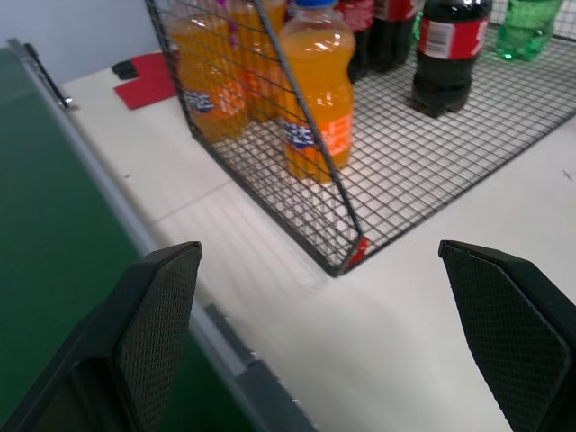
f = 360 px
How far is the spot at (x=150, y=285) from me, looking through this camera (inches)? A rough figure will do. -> 3 in
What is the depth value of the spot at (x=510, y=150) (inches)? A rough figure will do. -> 13 in
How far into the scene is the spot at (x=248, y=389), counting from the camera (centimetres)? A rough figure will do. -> 14 cm
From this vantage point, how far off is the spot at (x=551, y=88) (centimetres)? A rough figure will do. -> 39 cm
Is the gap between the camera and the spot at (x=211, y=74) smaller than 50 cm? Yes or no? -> yes
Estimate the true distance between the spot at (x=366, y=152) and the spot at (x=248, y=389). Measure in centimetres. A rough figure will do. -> 26 cm
